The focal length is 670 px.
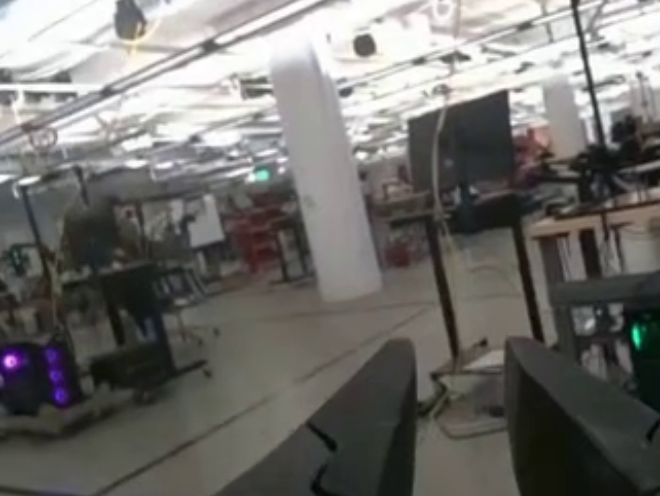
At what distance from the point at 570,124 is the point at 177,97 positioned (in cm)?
331.0

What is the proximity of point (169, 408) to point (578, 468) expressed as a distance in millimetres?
4629

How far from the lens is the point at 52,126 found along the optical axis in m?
5.759

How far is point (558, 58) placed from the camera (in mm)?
5092

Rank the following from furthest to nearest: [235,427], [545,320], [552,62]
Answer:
[552,62], [235,427], [545,320]

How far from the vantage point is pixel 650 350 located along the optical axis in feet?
7.970

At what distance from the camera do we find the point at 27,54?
557.6 centimetres

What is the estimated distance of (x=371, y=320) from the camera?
5314 mm

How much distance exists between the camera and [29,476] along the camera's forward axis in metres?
3.806

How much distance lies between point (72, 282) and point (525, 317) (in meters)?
3.002

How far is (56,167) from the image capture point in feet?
18.574

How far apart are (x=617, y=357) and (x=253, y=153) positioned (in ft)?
12.817

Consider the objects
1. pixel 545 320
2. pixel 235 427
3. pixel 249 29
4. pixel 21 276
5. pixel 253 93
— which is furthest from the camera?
pixel 253 93

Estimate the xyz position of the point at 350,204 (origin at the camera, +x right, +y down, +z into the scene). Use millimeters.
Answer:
(185, -360, 5567)

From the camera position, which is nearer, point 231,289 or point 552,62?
point 552,62

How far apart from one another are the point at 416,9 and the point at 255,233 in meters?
2.339

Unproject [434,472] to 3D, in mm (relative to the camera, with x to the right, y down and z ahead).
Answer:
(426, 901, 2658)

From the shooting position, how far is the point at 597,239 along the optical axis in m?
2.896

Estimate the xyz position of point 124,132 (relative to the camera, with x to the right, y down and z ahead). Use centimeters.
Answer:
(-174.3, -99.0, 591.3)

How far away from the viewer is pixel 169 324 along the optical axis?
225.87 inches

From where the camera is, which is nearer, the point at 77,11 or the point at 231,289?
the point at 77,11

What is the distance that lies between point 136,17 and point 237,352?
267.3cm
